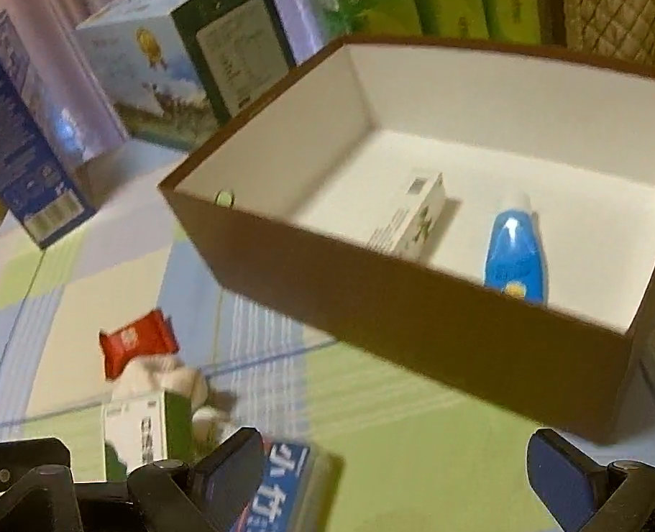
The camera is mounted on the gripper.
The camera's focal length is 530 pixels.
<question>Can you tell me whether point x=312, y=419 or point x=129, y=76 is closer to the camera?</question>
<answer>point x=312, y=419</answer>
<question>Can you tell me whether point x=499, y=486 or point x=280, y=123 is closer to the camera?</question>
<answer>point x=499, y=486</answer>
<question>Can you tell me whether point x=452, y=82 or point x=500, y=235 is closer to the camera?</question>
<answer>point x=500, y=235</answer>
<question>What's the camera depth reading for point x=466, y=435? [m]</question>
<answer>0.306</answer>
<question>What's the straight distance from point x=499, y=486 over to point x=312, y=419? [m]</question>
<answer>0.133</answer>
